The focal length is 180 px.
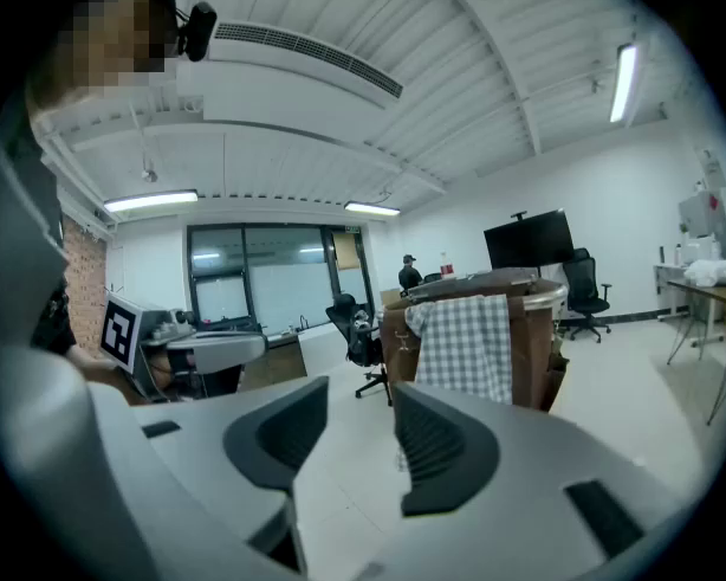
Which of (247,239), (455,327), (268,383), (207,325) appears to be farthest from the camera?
(247,239)

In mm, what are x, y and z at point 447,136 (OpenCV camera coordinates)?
(1161, -2105, 1852)

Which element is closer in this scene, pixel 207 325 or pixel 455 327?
pixel 455 327

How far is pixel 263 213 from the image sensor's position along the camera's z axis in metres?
2.798

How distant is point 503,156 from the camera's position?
2.231 meters

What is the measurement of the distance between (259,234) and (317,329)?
7.016 feet

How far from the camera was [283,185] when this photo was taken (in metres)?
2.490

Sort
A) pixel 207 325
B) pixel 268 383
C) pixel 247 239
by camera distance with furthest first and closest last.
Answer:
pixel 247 239, pixel 207 325, pixel 268 383

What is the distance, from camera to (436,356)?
0.312 m

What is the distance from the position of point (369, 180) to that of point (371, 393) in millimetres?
3284

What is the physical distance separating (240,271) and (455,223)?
4.218 m

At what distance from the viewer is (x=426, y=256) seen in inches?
155.37

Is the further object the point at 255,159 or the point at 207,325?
the point at 207,325

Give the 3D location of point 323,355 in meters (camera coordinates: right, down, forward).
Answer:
(-0.630, 1.038, 2.711)

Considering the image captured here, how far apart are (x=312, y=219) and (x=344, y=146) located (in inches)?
77.95

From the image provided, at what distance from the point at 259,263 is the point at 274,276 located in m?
0.378

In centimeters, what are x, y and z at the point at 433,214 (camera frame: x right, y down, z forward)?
(155.1, -166.8, 360.6)

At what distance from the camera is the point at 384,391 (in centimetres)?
186.2

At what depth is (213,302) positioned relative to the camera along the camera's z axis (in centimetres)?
249.7

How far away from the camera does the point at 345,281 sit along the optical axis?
13.276ft

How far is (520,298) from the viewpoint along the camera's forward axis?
0.251m

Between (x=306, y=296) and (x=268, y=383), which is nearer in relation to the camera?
(x=268, y=383)

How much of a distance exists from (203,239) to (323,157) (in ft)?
8.188
